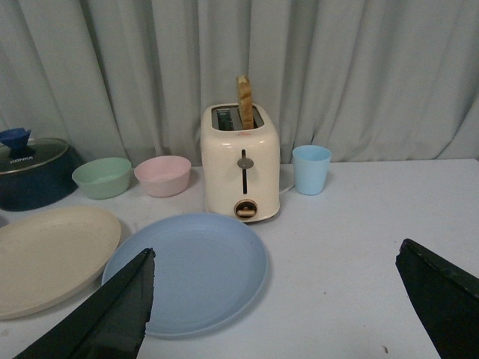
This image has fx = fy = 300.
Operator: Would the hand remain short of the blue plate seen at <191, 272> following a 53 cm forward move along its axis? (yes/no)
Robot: No.
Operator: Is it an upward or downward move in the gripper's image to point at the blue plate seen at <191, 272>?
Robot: down
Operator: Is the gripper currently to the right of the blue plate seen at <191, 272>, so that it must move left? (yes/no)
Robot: Yes.
